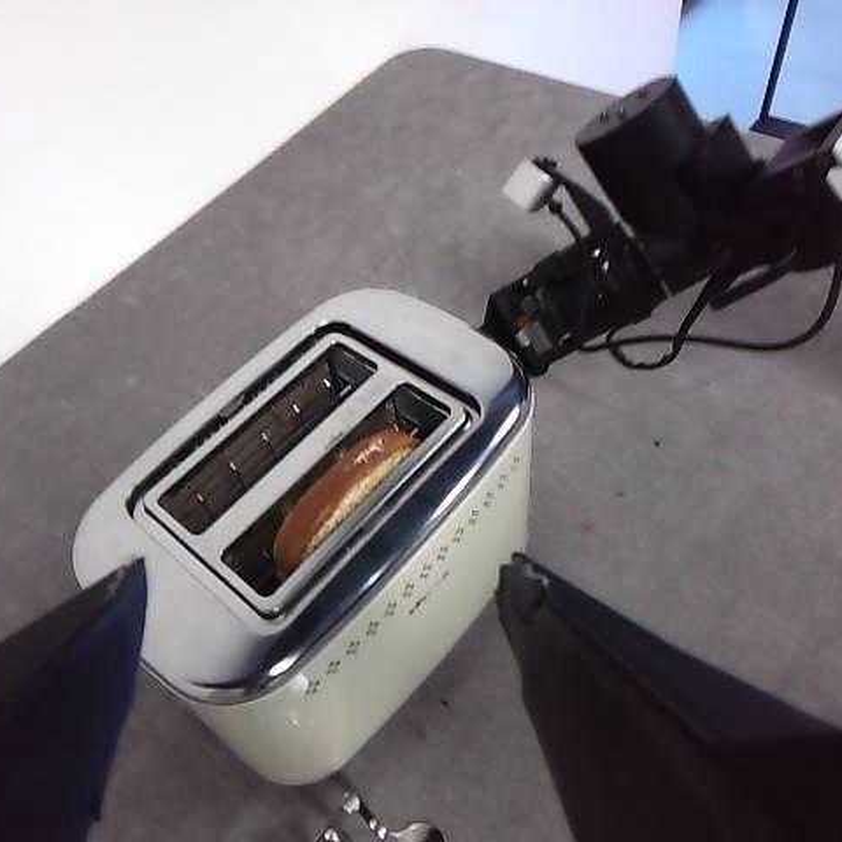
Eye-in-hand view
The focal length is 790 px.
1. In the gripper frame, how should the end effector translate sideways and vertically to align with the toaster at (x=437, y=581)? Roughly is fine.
2 inches to the right, then 6 inches down
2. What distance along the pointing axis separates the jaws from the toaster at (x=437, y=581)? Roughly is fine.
approx. 10 inches
